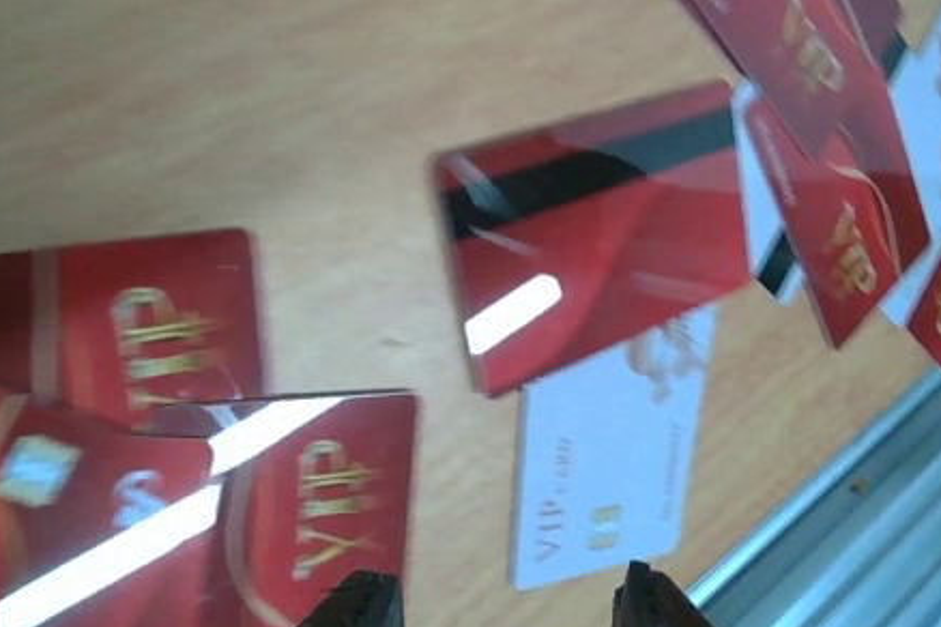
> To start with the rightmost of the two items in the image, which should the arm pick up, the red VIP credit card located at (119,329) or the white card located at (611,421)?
the white card
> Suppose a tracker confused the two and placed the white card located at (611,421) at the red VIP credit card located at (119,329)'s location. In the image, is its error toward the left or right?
left
